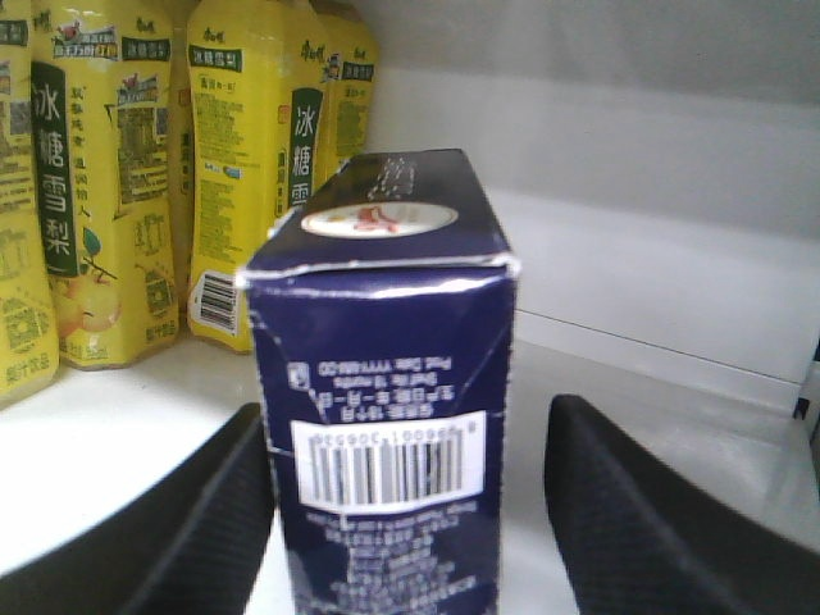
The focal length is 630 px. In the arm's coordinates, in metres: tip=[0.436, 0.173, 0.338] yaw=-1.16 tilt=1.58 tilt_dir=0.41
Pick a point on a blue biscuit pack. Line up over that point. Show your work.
Blue biscuit pack: at (379, 288)
Spot straight below the gripper: (410, 448)
Offset right in the picture ≈ -0.008 m
Offset up in the picture ≈ -0.013 m, ignoring height (the point only appears above the landing spot because of the viewpoint)
Picture right, in the arm's axes = (cos(yaw), sin(yaw)) = (cos(-1.16), sin(-1.16)) = (0.399, -0.917)
Picture up, in the arm's axes = (-sin(yaw), cos(yaw)) = (0.917, 0.399)
Move = offset right × picture right + offset up × picture up = -0.008 × (0.399, -0.917) + (-0.013) × (0.917, 0.399) = (-0.015, 0.002) m
Target = tip + move = (0.436, 0.173) + (-0.015, 0.002) = (0.421, 0.175) m
Length of the move = √((-0.015)² + 0.002²) = 0.015 m
Already lined up (within 0.02 m)? 0.015 < 0.02, so yes
